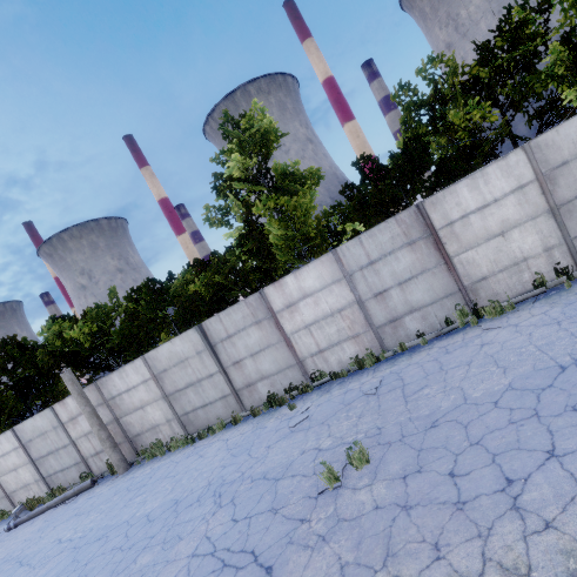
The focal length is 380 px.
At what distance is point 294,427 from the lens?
9710mm

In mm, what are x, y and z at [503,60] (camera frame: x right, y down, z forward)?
(8240, -8672, 14338)

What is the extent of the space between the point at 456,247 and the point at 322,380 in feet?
19.3

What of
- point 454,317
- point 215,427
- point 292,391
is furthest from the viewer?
point 215,427

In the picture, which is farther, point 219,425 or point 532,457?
point 219,425

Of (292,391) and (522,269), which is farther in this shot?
(292,391)

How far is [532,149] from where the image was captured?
9.55m

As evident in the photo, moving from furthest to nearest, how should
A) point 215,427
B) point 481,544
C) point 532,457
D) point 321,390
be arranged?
point 215,427, point 321,390, point 532,457, point 481,544

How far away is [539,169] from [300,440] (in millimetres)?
9169

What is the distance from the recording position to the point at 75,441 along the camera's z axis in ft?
56.2

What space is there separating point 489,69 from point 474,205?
1023cm

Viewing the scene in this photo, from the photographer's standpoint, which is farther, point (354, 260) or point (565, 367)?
point (354, 260)

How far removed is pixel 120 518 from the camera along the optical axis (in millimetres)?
10222

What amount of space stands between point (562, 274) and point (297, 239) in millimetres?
8215

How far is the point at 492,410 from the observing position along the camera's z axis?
5828mm

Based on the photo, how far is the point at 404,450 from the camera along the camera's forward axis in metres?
6.09

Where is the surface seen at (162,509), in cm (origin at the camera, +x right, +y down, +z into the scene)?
(-310, 550, 927)

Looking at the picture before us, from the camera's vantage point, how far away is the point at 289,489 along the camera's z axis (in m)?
6.90

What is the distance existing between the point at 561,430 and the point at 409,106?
13060 mm

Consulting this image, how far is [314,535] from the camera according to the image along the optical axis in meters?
5.26

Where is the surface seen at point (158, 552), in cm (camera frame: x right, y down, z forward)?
(-254, 518, 726)

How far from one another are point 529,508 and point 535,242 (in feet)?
27.0

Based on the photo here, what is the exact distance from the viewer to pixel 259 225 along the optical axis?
602 inches
